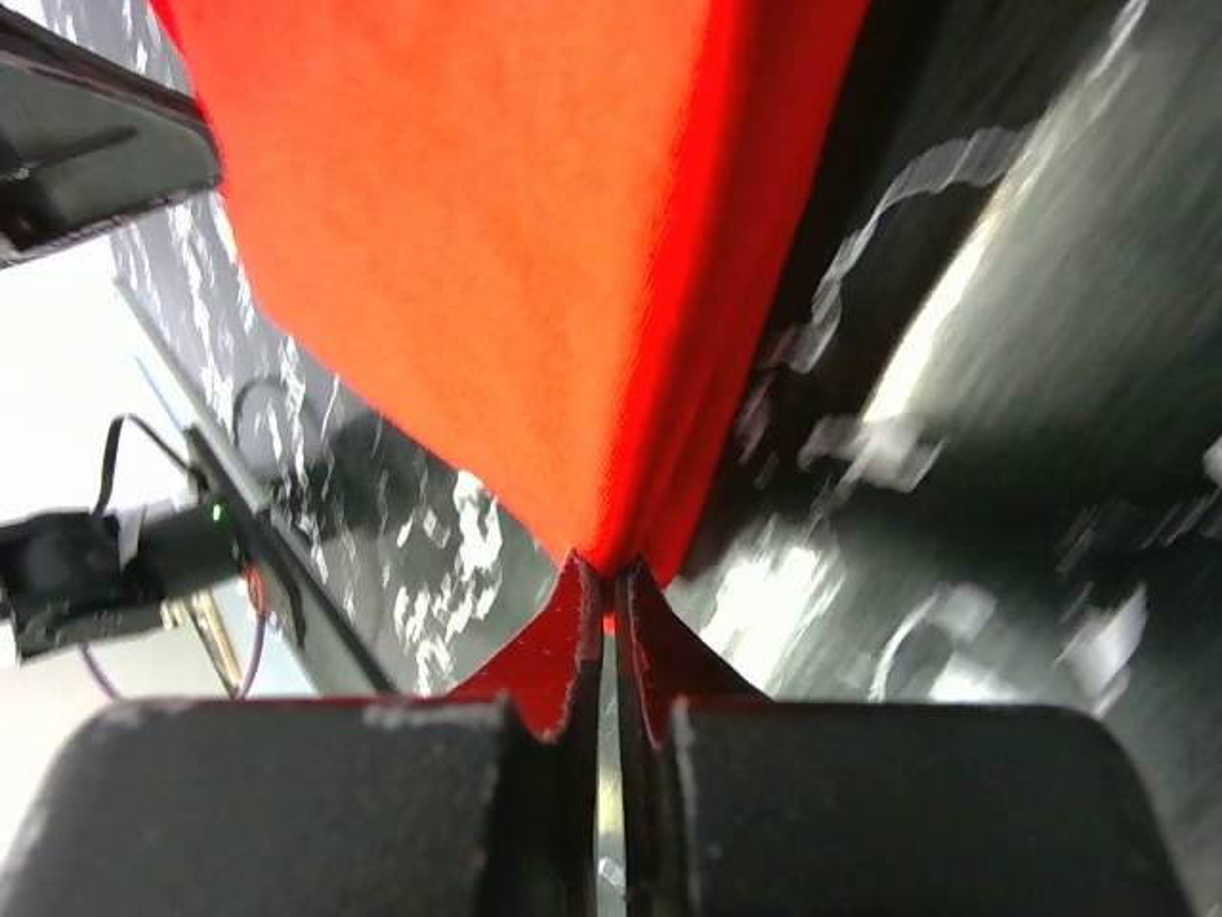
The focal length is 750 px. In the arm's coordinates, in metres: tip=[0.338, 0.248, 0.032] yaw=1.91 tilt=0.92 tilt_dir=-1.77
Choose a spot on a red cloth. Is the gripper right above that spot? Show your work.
Red cloth: pixel (516, 211)
Spot straight below the gripper: (670, 534)
Gap right in the image ~ -0.027 m
Gap up in the image ~ 0.064 m
Image right, in the arm's axes = (cos(yaw), sin(yaw)) = (cos(1.91), sin(1.91)) = (-0.333, 0.943)
Image up, in the arm's axes = (-sin(yaw), cos(yaw)) = (-0.943, -0.333)
Move = gap right * image right + gap up * image up = -0.027 * (-0.333, 0.943) + 0.064 * (-0.943, -0.333) = (-0.051, -0.047) m
Target = tip + move = (0.338, 0.248) + (-0.051, -0.047) = (0.287, 0.201) m
Distance to move = sqrt((-0.051)**2 + (-0.047)**2) = 0.069 m
Lined up (within 0.02 m)? 0.069 >= 0.02, so no
